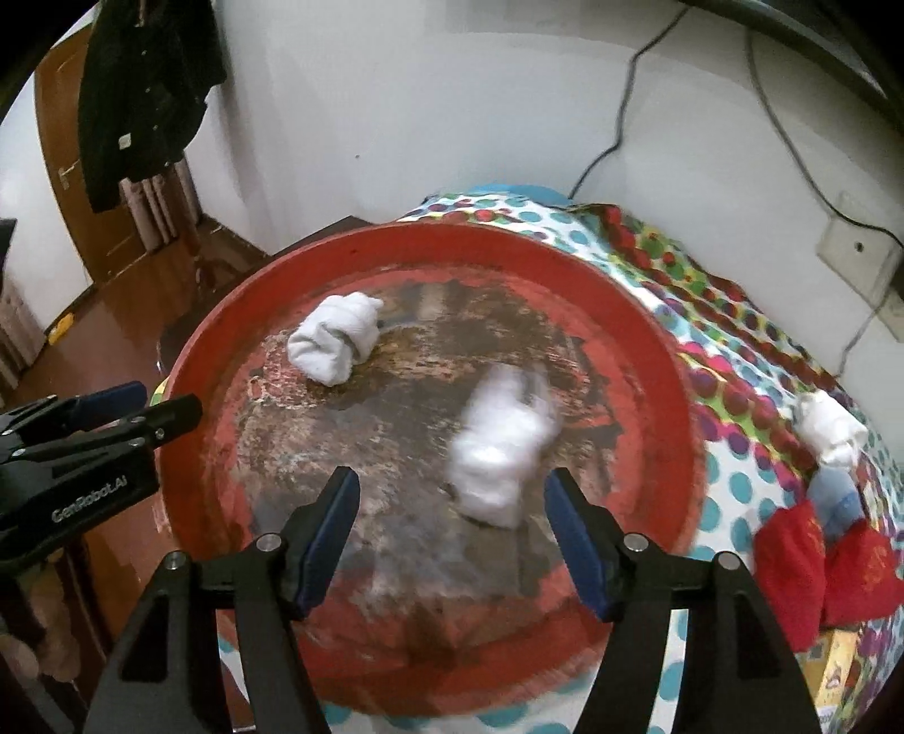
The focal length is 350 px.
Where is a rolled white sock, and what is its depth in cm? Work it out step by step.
Location: (337, 339)
Edges: (312, 311), (365, 359)
Apparent span = √((365 - 312)² + (359 - 311)²) = 72 px
Actual span ≈ 4.5 cm
Distance = focal length · actual span / apparent span = 350 · 4.5 / 72 = 21.9 cm
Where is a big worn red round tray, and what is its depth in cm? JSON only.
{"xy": [187, 367], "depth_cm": 18.3}
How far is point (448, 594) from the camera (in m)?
0.144
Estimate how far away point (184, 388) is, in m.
0.178
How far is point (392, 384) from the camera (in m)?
0.222
